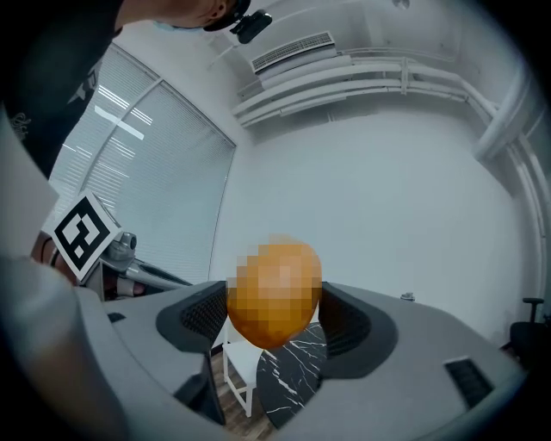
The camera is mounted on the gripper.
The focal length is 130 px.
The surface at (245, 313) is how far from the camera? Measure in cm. 6.8 centimeters from the camera.
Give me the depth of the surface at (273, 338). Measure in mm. Looks like 63 millimeters.
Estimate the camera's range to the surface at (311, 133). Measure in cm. Depth: 139.4 centimeters.
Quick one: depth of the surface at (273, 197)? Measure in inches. The surface at (273, 197) sits about 53.8 inches away.
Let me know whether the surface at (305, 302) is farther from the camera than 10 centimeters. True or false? false
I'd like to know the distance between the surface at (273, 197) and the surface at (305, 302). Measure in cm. Roughly 132.5 centimeters.
